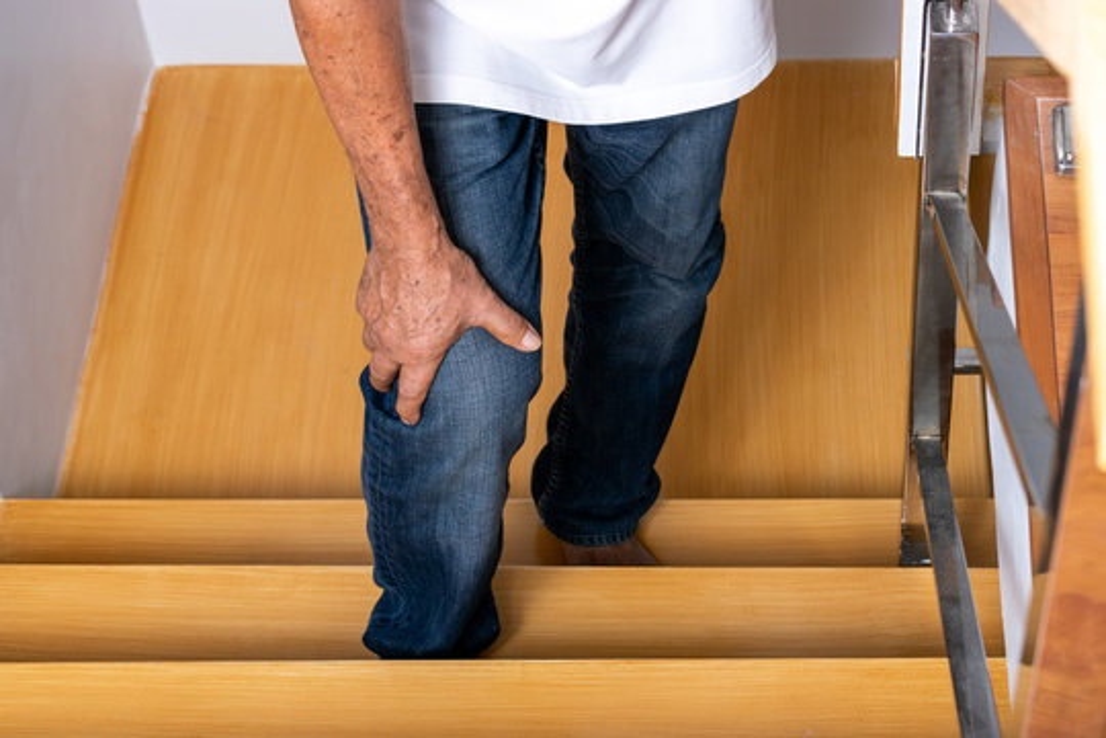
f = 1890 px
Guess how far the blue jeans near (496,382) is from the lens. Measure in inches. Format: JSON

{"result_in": 74.3}

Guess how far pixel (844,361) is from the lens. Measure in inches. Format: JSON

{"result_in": 110.2}

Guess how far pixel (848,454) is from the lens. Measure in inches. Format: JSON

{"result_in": 105.7}

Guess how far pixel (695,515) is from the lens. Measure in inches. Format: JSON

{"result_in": 96.4}

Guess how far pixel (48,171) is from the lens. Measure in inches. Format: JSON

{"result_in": 110.7}

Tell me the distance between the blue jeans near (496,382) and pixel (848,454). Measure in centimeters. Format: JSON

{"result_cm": 93.7}

